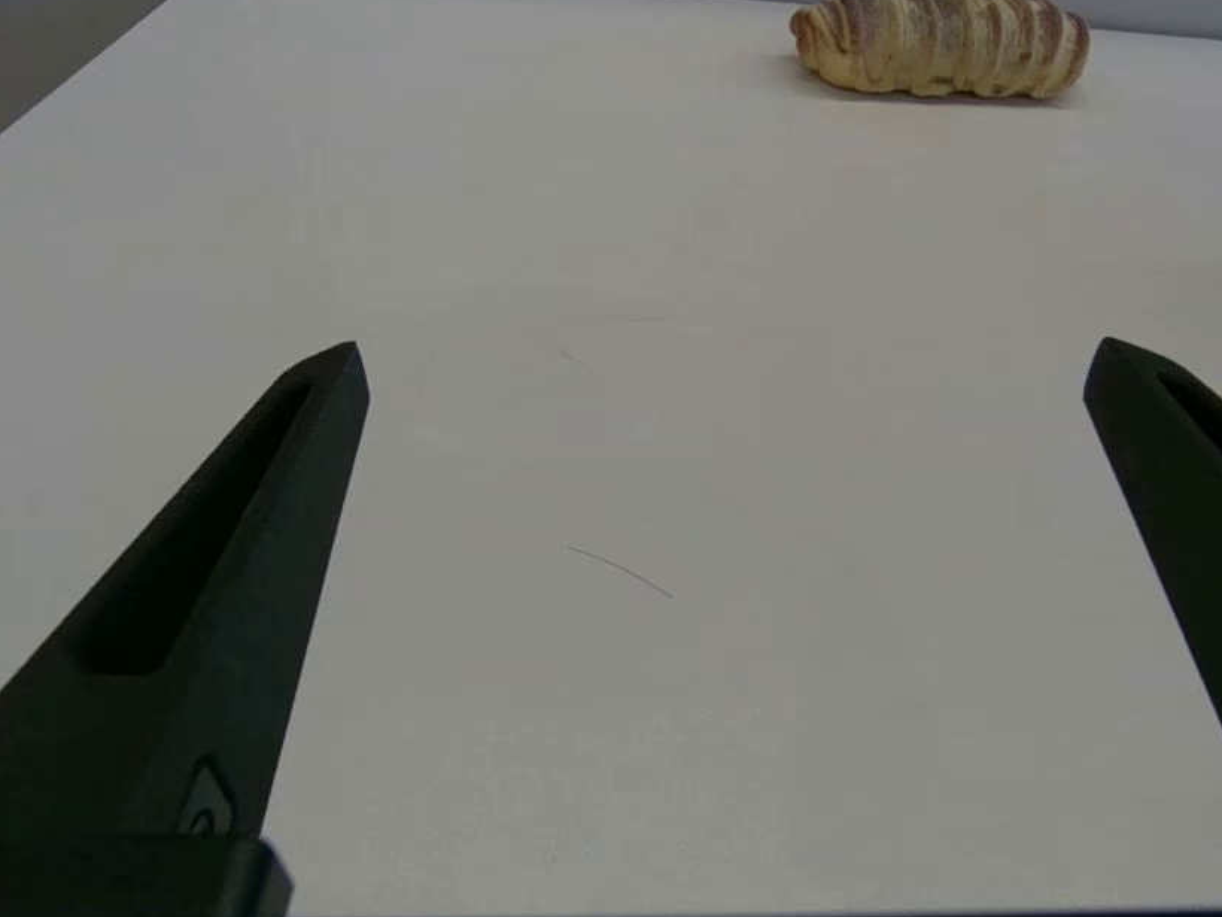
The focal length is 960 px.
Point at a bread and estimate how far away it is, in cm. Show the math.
Position in the image: (941, 42)
Endpoints: (794, 38), (1089, 45)
Size in pixels = sqrt((1089 - 794)**2 + (45 - 38)**2) = 295 px
Actual size ~ 14.9 cm
Distance = focal length * actual size / size in pixels = 960 * 14.9 / 295 = 48.5 cm
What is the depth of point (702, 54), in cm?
51.8
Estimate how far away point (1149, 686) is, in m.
0.230
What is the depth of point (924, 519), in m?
0.267
